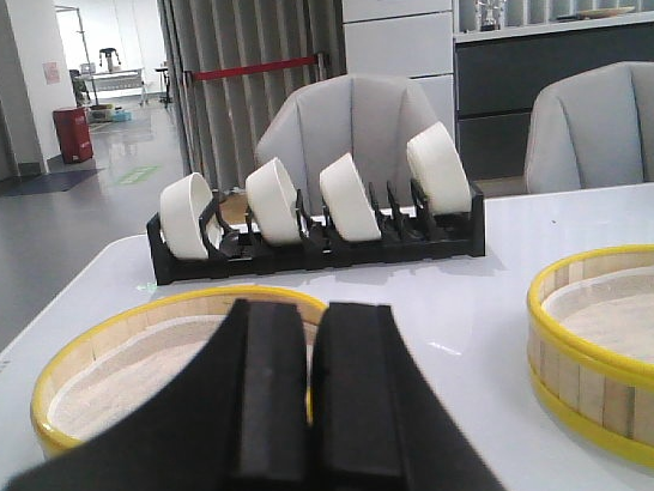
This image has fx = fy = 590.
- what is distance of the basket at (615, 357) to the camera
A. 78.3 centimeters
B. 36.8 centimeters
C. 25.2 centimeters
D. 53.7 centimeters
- B. 36.8 centimeters
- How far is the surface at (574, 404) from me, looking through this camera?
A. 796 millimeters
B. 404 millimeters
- B. 404 millimeters
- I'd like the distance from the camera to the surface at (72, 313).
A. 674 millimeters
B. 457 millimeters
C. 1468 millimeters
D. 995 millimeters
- A. 674 millimeters
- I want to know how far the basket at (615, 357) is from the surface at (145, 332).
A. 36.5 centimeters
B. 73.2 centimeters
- A. 36.5 centimeters
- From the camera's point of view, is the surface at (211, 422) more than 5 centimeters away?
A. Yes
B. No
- A. Yes
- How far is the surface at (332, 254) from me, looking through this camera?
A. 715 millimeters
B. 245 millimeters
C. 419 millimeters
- A. 715 millimeters
